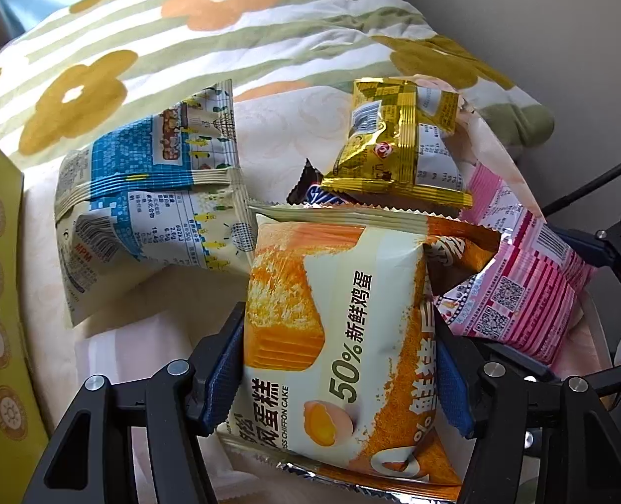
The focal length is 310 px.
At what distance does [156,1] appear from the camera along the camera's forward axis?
19.98 inches

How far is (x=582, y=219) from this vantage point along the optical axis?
1.636ft

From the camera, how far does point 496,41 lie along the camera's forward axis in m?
0.527

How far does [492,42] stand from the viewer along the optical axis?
0.540 meters

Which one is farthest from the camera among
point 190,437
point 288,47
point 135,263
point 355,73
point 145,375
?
point 288,47

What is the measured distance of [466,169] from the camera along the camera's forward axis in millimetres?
209

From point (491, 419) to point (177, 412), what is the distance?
0.248 ft

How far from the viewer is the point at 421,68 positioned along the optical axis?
16.58 inches

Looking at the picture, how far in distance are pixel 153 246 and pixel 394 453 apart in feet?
0.411

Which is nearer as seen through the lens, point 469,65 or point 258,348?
point 258,348

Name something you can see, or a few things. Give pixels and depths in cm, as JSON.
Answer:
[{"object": "orange chiffon cake packet", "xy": [338, 325], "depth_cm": 8.9}]

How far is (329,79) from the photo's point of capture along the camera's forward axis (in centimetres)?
39.7

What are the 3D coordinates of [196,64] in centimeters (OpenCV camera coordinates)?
(-21.7, -33.6, 45.7)

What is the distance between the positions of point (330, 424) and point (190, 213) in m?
0.108

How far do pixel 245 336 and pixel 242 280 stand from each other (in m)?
0.072

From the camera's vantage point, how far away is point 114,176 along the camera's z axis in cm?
12.0

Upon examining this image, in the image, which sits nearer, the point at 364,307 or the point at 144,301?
the point at 364,307

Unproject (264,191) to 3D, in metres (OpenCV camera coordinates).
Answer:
(-0.029, -0.038, 0.189)
